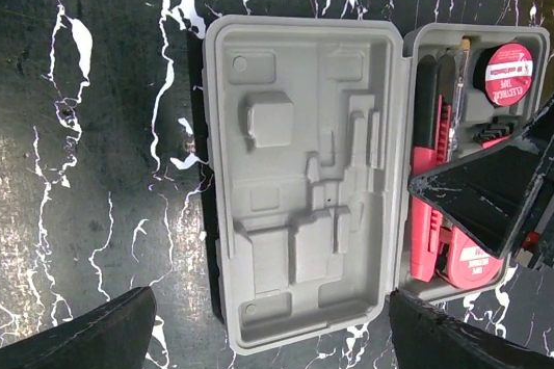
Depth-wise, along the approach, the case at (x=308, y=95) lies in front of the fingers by 15.0 cm.
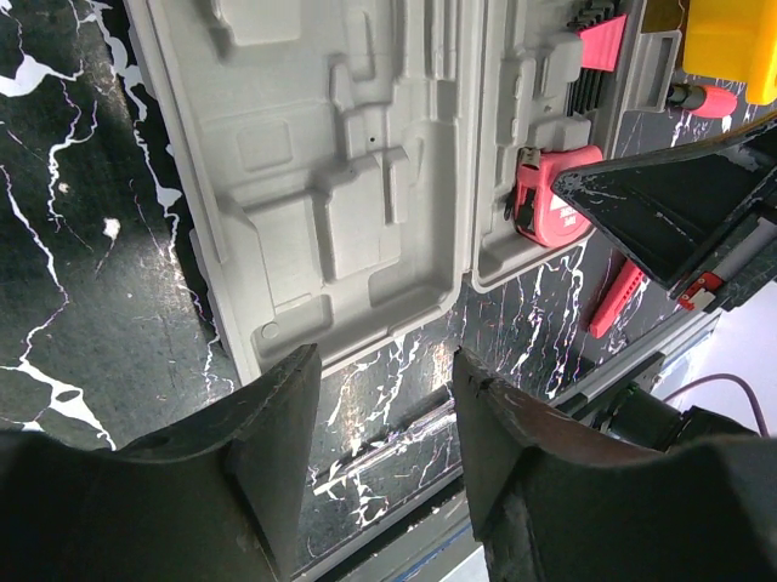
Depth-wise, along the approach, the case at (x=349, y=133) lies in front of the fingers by 8.4 cm.
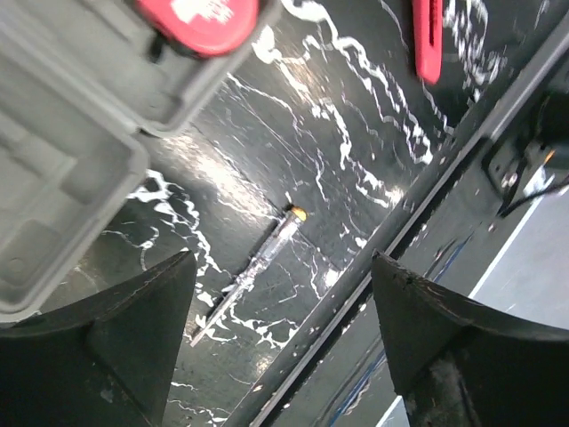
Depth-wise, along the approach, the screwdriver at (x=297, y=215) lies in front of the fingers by 9.4 cm.
